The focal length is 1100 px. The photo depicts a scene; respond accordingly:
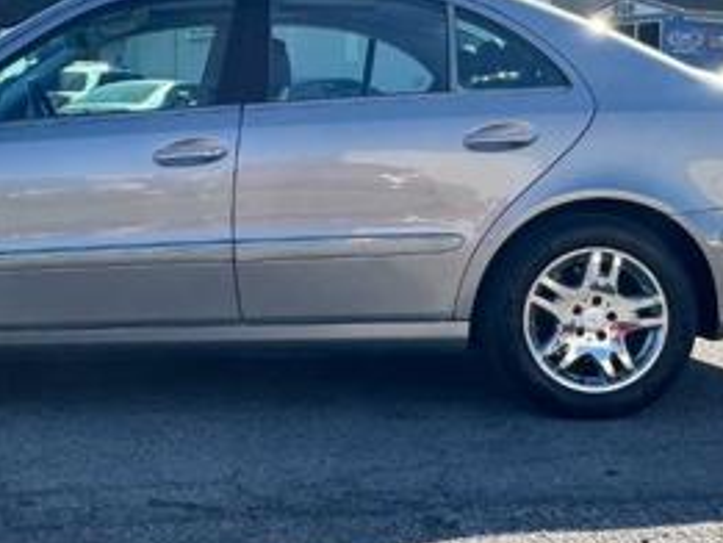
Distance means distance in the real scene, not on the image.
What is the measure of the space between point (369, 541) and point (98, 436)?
1.14 meters

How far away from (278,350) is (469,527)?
1070mm

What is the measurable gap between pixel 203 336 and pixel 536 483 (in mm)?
1209

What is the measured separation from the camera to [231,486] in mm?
3407

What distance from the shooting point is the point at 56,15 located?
153 inches

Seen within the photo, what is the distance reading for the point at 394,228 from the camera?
394 cm

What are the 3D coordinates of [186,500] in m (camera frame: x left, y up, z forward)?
(0.52, -0.68, 3.30)

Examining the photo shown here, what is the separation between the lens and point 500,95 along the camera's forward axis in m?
4.07

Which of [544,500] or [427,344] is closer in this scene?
[544,500]

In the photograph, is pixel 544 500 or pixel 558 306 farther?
pixel 558 306

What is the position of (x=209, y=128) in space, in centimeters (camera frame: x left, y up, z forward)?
(54, 50, 383)

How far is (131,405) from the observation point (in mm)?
4112

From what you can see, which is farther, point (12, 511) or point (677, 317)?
point (677, 317)

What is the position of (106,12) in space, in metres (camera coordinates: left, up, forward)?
(0.94, 0.96, 3.94)

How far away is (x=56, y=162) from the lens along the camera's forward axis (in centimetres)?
372

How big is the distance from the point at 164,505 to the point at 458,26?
6.70 feet

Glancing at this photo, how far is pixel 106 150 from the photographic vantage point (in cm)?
375

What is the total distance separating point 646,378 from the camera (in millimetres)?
4207

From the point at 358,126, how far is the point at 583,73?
2.82 ft

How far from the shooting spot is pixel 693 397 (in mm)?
4606

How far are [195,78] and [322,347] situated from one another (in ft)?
3.54
